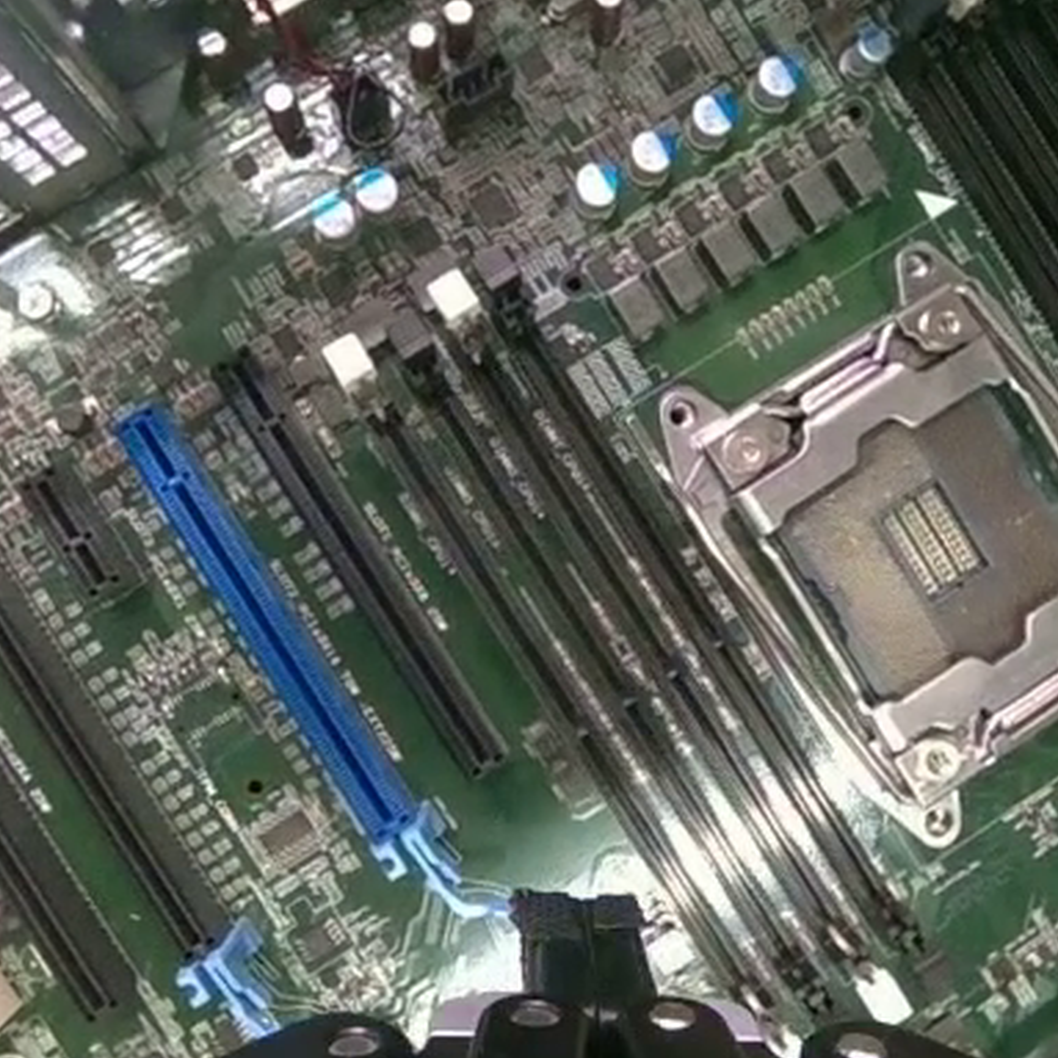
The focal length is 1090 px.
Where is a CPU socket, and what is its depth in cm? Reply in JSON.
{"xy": [935, 553], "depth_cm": 21.2}
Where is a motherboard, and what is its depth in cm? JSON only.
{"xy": [587, 459], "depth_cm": 20.5}
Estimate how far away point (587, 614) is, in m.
0.208
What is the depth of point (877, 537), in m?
0.211
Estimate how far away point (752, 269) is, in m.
0.212
